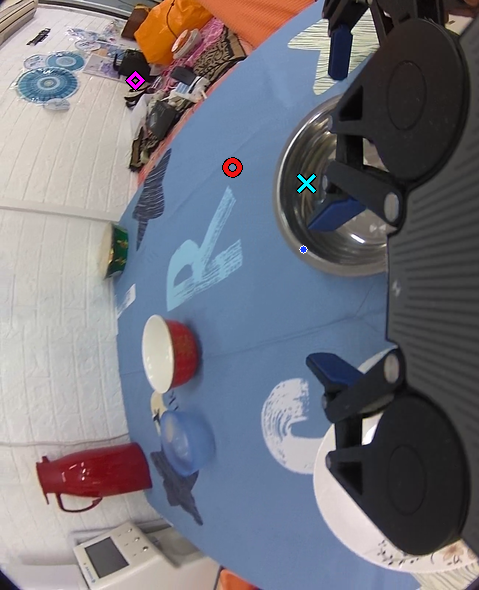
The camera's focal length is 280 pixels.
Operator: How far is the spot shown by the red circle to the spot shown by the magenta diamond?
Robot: 50.0 inches
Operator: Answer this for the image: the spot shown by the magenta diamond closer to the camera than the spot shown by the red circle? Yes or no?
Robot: No
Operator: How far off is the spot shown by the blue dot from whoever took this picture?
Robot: 7.6 inches
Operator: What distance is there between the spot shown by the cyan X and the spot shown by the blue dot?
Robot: 2.6 inches
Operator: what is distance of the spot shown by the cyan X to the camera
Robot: 8.6 inches
